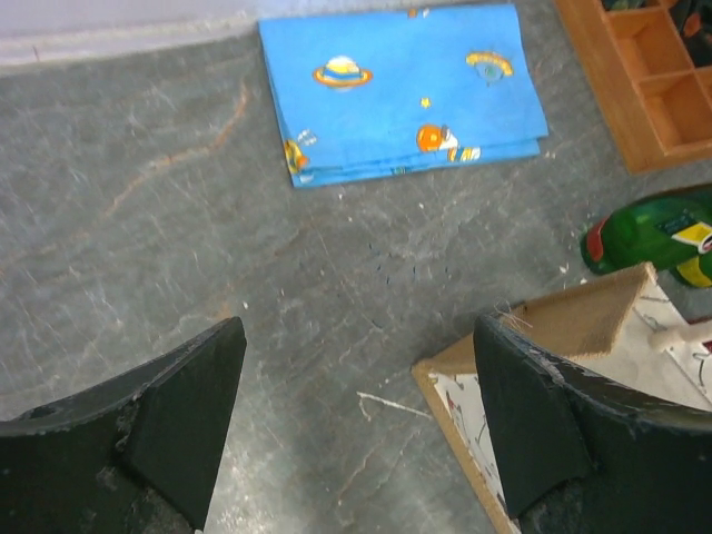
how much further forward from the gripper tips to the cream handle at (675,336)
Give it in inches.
About 2.2 in, forward only.

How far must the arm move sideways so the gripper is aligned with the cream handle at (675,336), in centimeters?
20.0 cm to the right, approximately.

